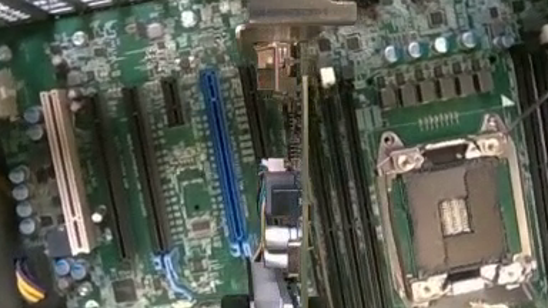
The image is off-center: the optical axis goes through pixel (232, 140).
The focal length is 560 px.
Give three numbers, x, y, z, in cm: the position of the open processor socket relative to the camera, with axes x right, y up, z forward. (11.9, -3.9, 29.9)
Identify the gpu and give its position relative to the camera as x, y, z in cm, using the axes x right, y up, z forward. (1.2, -1.9, 14.6)
